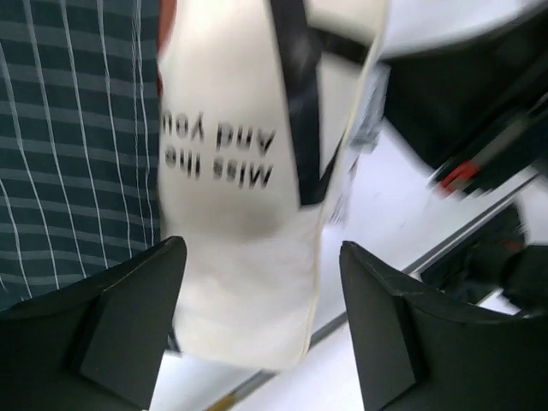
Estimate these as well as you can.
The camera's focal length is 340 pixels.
With the pillowcase at (78, 128) as the reference, is the pillow at (232, 103) to its left or right in the image?
[1] left [2] right
Answer: 2
Would the gripper's fingertips be short of the pillowcase at (78, 128) after a 5 centimetres push forward?
[1] Yes [2] No
Answer: 1
From the camera's viewpoint, does the pillow at (232, 103) sit closer or farther than the pillowcase at (78, 128)?
[1] farther [2] closer
Answer: 2
